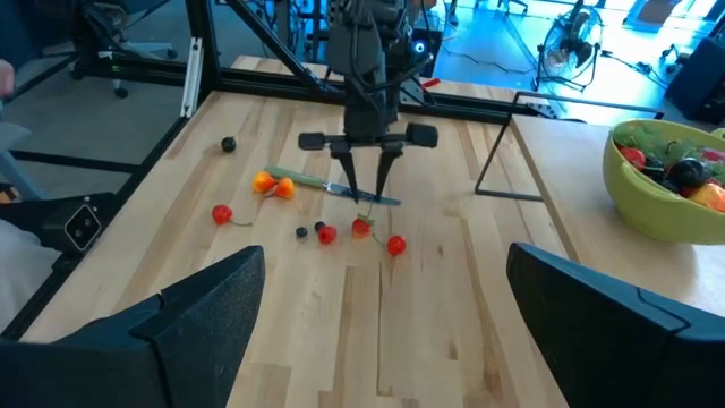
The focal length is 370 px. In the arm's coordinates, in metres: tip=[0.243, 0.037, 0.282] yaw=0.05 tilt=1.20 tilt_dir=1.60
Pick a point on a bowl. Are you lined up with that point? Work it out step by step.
Bowl: pixel (671, 219)
Spot straight below the gripper: below the picture
Gap right in the picture ~ 0.251 m
Gap up in the picture ~ 0.148 m
Picture right, in the arm's axes = (cos(yaw), sin(yaw)) = (cos(0.05), sin(0.05)) = (0.999, 0.050)
Picture up, in the arm's axes = (-sin(yaw), cos(yaw)) = (-0.050, 0.999)
Move = gap right * picture right + gap up * picture up = 0.251 * (0.999, 0.050) + 0.148 * (-0.050, 0.999) = (0.243, 0.160) m
Goal = tip + move = (0.243, 0.037) + (0.243, 0.160) = (0.486, 0.197) m
Distance to move = sqrt(0.243**2 + 0.160**2) = 0.291 m
Lined up (within 0.02 m)? 0.291 >= 0.02, so no
